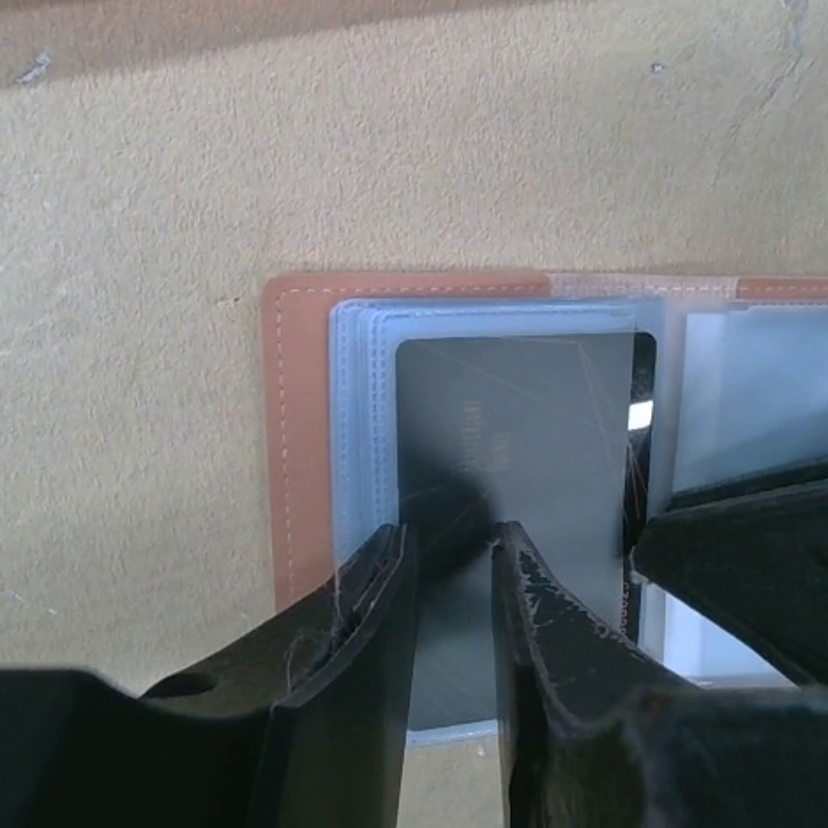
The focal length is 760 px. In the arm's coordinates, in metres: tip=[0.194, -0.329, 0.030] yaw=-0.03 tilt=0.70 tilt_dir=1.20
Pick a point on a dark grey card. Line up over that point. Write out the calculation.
Dark grey card: pixel (512, 424)
Spot straight below the gripper: (438, 517)
Gap right in the picture ≈ 0.016 m
Gap up in the picture ≈ 0.020 m
Picture right, in the arm's axes = (cos(yaw), sin(yaw)) = (cos(-0.03), sin(-0.03)) = (1.000, -0.030)
Picture up, in the arm's axes = (-sin(yaw), cos(yaw)) = (0.030, 1.000)
Move = gap right × picture right + gap up × picture up = 0.016 × (1.000, -0.030) + 0.020 × (0.030, 1.000) = (0.017, 0.020) m
New position = tip + move = (0.194, -0.329) + (0.017, 0.020) = (0.211, -0.309) m
Length of the move = √(0.017² + 0.020²) = 0.026 m
Lined up before the move (within 0.02 m)? 0.026 ≥ 0.02, so no
